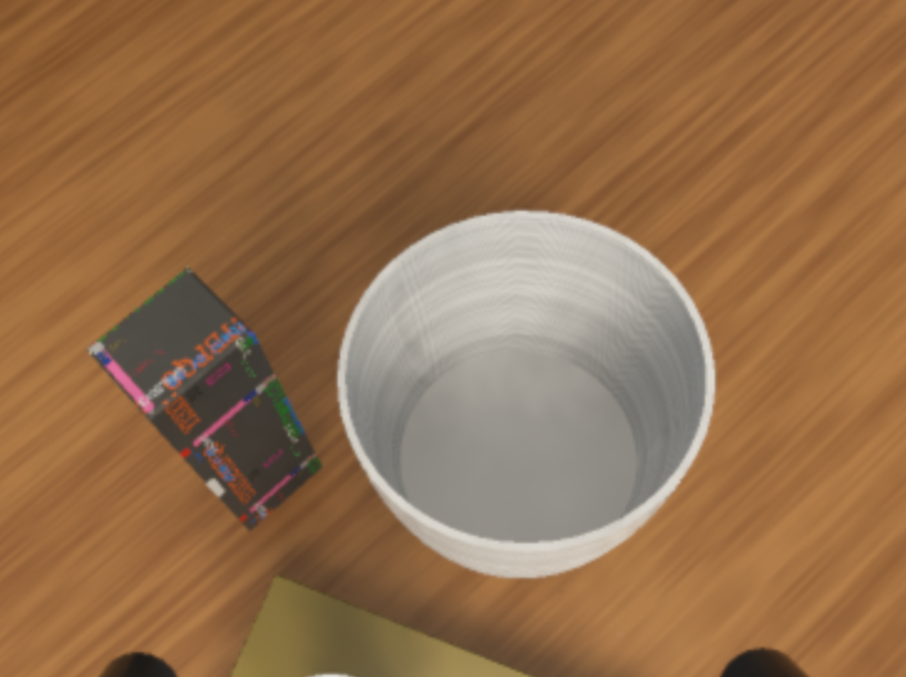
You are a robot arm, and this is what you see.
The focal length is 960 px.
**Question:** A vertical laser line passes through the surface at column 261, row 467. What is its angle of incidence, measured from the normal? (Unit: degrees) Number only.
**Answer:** 90

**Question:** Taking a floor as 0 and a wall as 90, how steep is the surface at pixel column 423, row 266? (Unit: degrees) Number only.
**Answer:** 88

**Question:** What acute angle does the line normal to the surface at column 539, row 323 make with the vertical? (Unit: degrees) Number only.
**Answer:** 79

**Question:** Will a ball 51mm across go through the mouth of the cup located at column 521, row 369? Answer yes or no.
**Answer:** yes

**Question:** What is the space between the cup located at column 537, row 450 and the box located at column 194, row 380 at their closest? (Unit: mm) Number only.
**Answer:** 15

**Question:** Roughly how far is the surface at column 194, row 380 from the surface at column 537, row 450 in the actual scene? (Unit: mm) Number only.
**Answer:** 112

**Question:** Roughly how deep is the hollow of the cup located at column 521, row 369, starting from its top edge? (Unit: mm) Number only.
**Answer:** 60

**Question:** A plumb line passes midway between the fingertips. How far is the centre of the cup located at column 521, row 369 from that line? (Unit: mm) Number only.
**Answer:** 79

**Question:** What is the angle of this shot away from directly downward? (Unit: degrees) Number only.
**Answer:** 27

